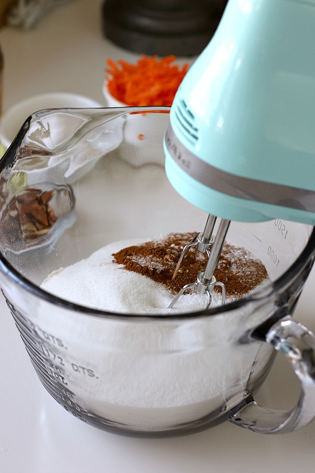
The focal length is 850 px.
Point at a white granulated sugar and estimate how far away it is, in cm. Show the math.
Location: (117, 287)
Edge pixels: (51, 274), (219, 302)
Size in pixels = sqrt((219 - 51)^2 + (302 - 274)^2) = 170 px
Physical size: about 13.3 cm
Distance from the camera = focal length * physical size / size in pixels = 850 * 13.3 / 170 = 66.5 cm
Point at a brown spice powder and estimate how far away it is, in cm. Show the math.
Location: (192, 263)
Edge pixels: (114, 254), (267, 275)
Size in pixels = sqrt((267 - 114)^2 + (275 - 254)^2) = 154 px
Physical size: about 12.6 cm
Distance from the camera = focal length * physical size / size in pixels = 850 * 12.6 / 154 = 69.5 cm
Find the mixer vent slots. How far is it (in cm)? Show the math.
Location: (186, 122)
Edge pixels: (178, 100), (194, 144)
Size in pixels = sqrt((194 - 178)^2 + (144 - 100)^2) = 47 px
Physical size: about 2.9 cm
Distance from the camera = focal length * physical size / size in pixels = 850 * 2.9 / 47 = 52.4 cm
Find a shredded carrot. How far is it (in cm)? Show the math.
Location: (145, 80)
Edge pixels: (107, 82), (182, 78)
Size in pixels = sqrt((182 - 107)^2 + (82 - 78)^2) = 75 px
Physical size: about 8.3 cm
Distance from the camera = focal length * physical size / size in pixels = 850 * 8.3 / 75 = 94.1 cm
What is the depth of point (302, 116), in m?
0.512
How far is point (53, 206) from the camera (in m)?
0.728
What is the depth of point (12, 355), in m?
0.699
